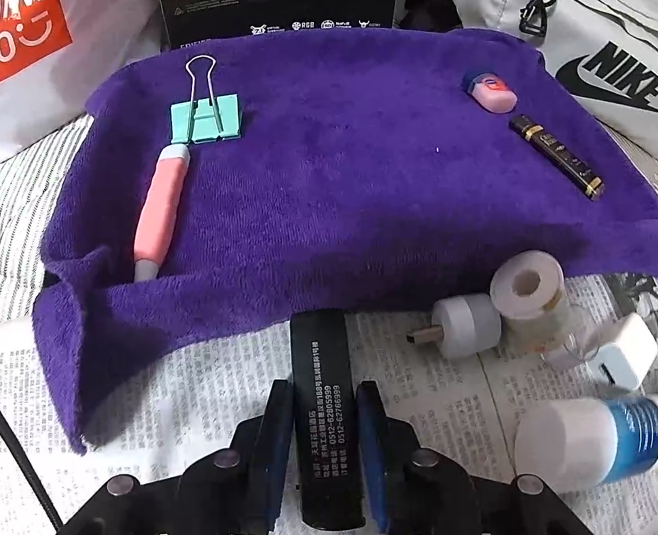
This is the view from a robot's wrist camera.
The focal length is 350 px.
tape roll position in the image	x=529, y=289
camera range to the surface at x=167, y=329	11.4 cm
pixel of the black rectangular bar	x=326, y=409
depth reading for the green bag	not in view
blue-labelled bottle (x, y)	x=598, y=438
